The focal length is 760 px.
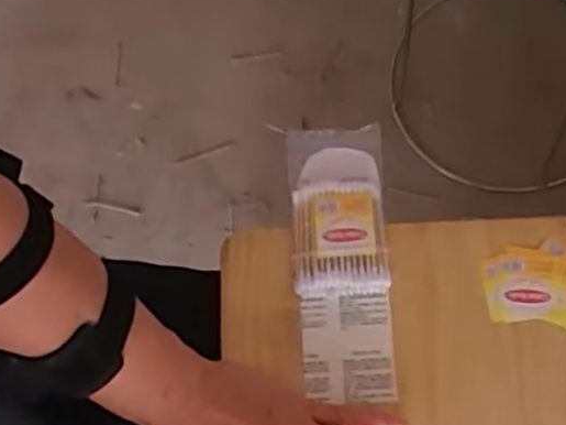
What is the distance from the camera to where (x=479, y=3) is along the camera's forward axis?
1.123 m

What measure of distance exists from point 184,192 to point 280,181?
0.450 ft

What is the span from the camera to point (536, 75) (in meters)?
1.099

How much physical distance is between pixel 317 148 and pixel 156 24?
2.430 feet

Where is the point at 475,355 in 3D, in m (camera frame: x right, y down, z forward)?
(0.124, 0.091, 0.472)

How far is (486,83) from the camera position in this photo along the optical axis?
111.2 centimetres

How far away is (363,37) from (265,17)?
0.537 feet

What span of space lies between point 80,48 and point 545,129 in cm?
70.0

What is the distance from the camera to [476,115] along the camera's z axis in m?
1.109

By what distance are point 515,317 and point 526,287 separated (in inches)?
0.83

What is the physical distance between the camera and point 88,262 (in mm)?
388

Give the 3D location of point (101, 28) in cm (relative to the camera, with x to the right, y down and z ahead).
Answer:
(-26.9, -27.4, 118.7)

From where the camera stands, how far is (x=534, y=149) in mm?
1064

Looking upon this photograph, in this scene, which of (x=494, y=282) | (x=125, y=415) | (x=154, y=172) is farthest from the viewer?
(x=154, y=172)

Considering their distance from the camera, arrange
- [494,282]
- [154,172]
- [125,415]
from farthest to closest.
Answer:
[154,172] > [494,282] > [125,415]

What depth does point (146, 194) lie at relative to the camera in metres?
1.095

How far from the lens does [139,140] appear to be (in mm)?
1126

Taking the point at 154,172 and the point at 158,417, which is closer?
the point at 158,417

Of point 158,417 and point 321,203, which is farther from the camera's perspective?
point 321,203

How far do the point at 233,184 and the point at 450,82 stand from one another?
1.170ft

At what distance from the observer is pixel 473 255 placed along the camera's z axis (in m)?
0.492

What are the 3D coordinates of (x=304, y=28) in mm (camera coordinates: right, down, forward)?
(37, -279, 1178)

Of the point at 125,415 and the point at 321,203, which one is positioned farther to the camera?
the point at 321,203
